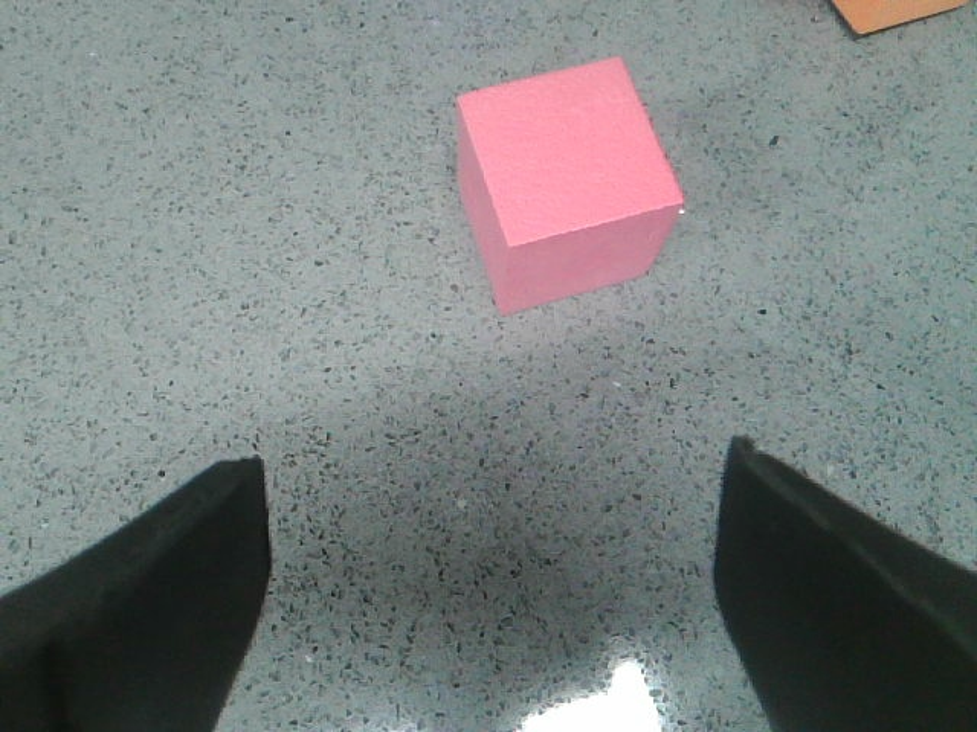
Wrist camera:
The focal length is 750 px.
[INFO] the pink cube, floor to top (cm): 5.7
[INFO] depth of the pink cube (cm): 23.9
